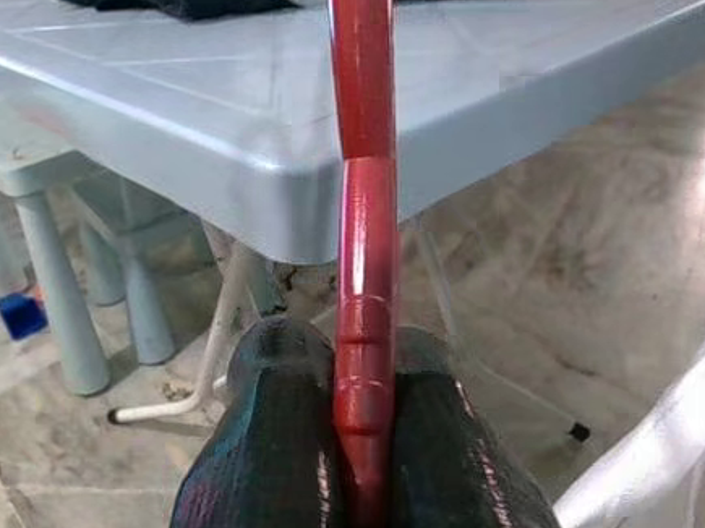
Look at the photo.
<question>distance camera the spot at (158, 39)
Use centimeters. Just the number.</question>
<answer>43.5</answer>
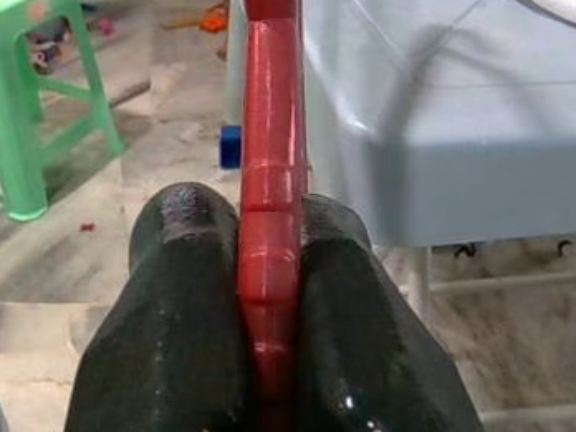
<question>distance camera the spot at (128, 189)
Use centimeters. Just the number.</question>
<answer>140.6</answer>
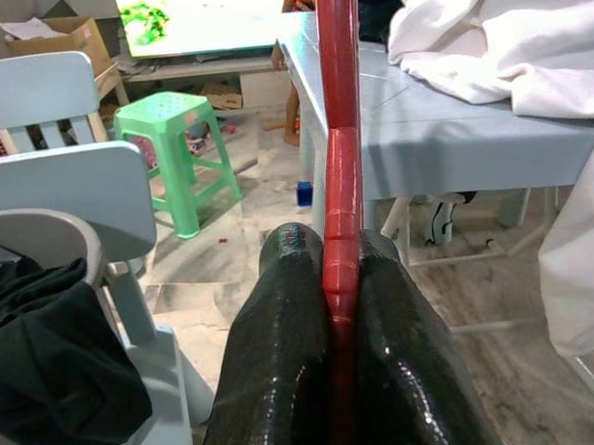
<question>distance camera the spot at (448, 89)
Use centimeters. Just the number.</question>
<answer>33.3</answer>
